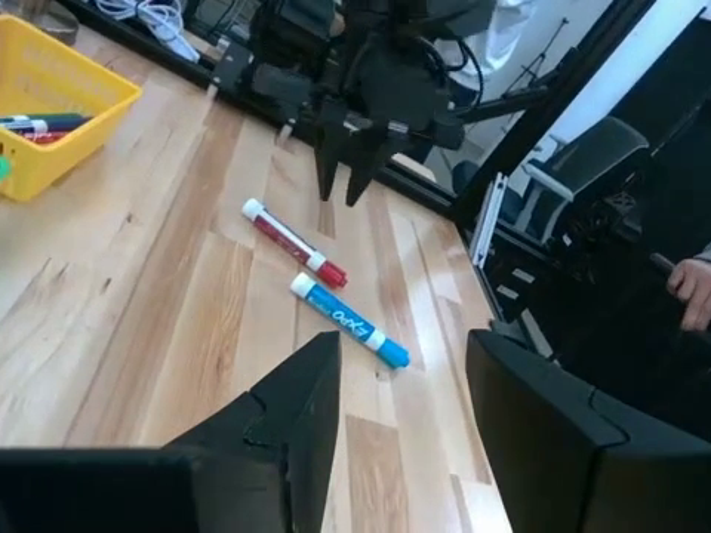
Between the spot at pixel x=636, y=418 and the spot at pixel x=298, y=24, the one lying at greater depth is the spot at pixel x=298, y=24.
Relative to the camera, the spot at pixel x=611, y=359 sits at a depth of 230.0 cm.
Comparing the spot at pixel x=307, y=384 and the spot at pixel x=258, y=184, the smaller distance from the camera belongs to the spot at pixel x=307, y=384.
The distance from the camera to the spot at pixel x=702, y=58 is 242.7 cm.
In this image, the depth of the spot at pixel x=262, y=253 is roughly 44.0 cm.
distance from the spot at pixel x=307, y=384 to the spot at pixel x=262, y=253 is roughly 37.3 cm
